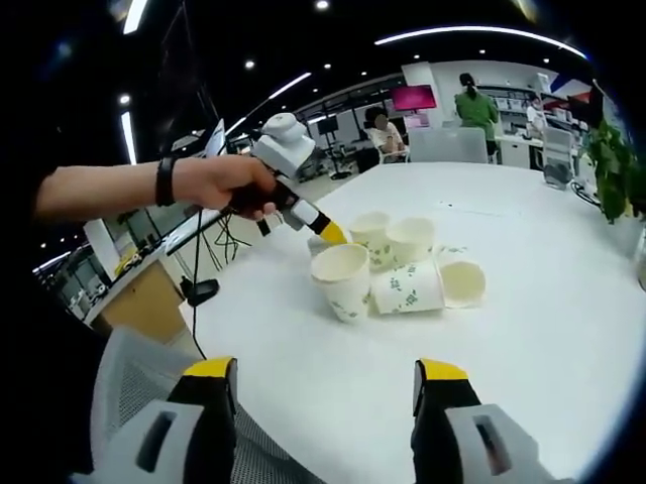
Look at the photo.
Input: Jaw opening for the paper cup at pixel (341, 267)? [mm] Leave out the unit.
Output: 63
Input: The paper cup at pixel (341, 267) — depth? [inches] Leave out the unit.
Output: 10.5
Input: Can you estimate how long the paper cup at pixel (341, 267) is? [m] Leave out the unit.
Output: 0.101
